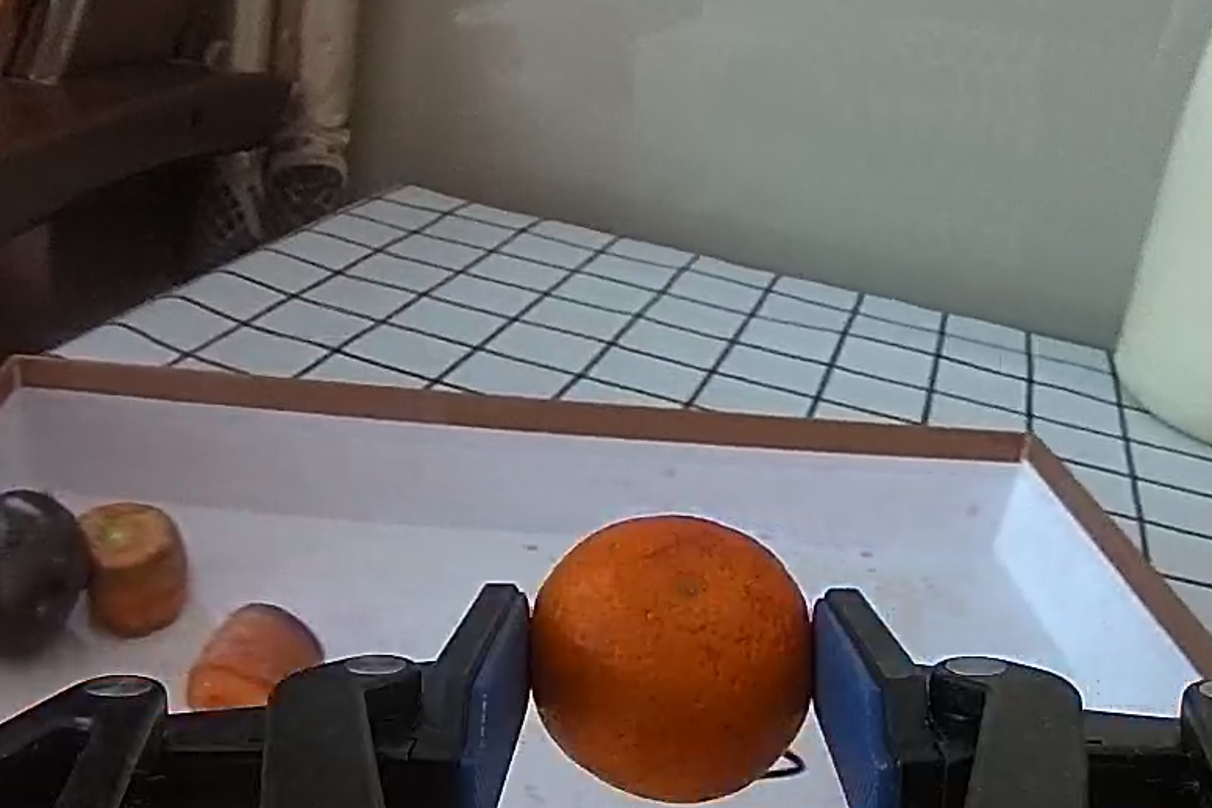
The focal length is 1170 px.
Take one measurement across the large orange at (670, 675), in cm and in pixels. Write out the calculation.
Actual span ≈ 3.5 cm
Endpoints: (670, 516), (670, 800)
Span in pixels = 800 − 516 = 284 px
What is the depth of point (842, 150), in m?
0.644
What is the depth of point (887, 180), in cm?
64.2
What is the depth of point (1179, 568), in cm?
39.7
